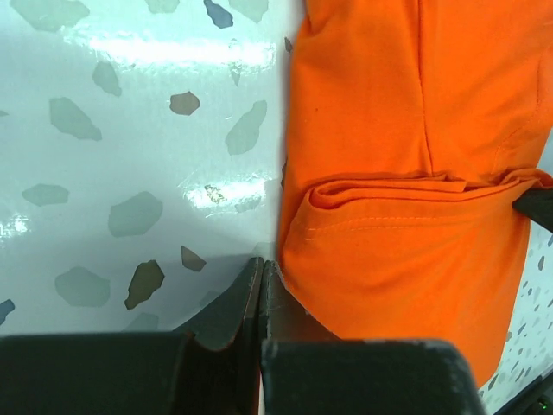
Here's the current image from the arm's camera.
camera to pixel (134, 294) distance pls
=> 12.7 cm
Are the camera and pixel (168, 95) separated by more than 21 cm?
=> nope
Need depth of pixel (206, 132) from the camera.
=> 12.3 cm
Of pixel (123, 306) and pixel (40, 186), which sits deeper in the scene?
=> pixel (123, 306)
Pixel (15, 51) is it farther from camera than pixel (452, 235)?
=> nope
